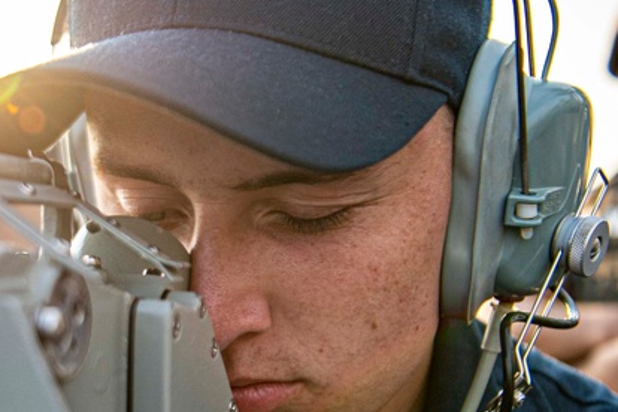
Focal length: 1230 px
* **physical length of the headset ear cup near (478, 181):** 5.5 inches
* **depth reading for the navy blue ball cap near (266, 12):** 22.5 inches
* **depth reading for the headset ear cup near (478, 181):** 23.8 inches
